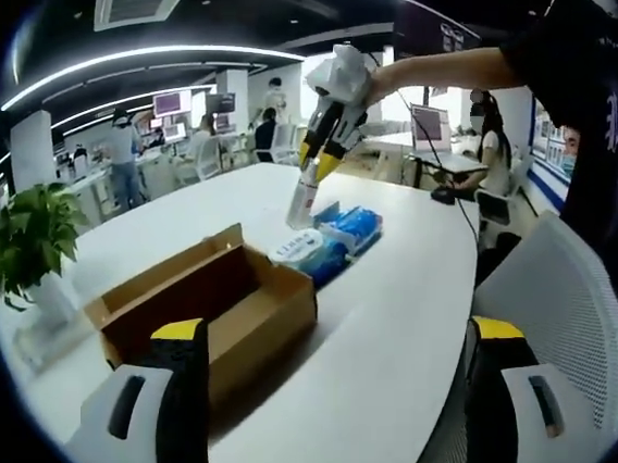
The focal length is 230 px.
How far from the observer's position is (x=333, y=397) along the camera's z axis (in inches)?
8.91

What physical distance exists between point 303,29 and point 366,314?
536.9cm

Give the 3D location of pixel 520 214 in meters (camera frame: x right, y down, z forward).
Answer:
(2.897, -0.206, 2.173)

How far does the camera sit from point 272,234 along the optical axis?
1.908 ft

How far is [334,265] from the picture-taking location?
429mm

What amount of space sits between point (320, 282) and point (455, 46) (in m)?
1.20

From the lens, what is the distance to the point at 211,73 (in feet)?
17.08

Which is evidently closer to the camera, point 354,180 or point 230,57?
point 354,180

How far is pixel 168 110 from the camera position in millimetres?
2524

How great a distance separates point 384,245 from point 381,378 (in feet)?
1.07

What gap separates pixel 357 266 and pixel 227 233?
26.3 centimetres

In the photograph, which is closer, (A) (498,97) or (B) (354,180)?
(B) (354,180)

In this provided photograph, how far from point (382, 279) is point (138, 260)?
59.5 centimetres

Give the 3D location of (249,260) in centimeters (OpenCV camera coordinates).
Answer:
(-10.1, 4.9, 38.0)

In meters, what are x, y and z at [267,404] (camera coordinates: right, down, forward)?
(-0.058, 0.210, 0.219)

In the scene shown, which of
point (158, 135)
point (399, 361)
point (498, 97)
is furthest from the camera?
point (158, 135)

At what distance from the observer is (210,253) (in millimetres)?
485

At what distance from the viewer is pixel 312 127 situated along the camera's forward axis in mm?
339

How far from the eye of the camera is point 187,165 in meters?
2.44

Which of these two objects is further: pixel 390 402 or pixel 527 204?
pixel 527 204

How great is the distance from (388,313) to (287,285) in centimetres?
16.7

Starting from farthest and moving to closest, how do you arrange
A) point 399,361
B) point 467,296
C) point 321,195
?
point 321,195, point 467,296, point 399,361

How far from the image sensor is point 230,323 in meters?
0.34
